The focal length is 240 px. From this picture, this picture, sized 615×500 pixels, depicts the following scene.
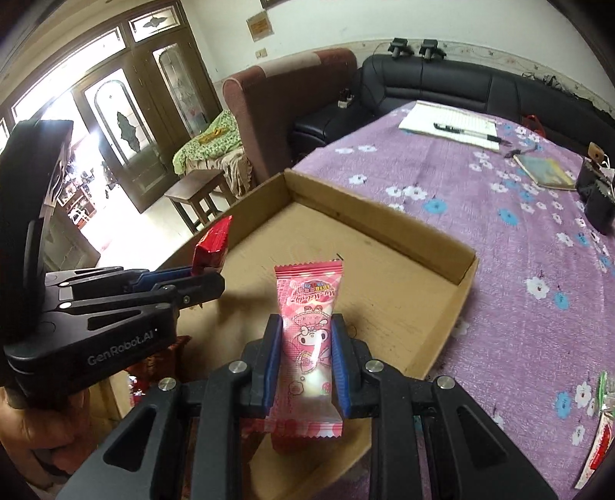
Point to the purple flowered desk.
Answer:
[538,239]

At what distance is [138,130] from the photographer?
75.11 inches

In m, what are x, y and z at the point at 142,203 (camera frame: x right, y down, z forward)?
(-1.978, -0.666, 2.295)

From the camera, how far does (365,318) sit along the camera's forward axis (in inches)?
6.09

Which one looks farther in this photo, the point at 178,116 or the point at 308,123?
the point at 178,116

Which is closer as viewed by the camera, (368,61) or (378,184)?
(378,184)

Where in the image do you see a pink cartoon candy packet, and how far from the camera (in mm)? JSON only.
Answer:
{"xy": [307, 327], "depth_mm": 112}

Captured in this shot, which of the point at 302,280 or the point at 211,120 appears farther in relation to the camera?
the point at 211,120

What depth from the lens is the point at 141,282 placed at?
5.09 inches

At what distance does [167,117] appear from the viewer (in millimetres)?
2097

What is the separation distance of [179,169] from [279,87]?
1.50m

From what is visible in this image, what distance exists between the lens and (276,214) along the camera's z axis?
0.25 metres

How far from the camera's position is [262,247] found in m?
0.22

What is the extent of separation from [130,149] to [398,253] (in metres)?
3.02

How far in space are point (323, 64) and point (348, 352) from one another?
61.65 inches

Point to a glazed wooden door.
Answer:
(115,115)

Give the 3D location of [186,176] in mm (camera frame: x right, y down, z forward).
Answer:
(-735, -508, 1260)

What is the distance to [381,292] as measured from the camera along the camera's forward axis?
16.4cm

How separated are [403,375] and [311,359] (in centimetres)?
4.5

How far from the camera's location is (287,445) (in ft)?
0.35
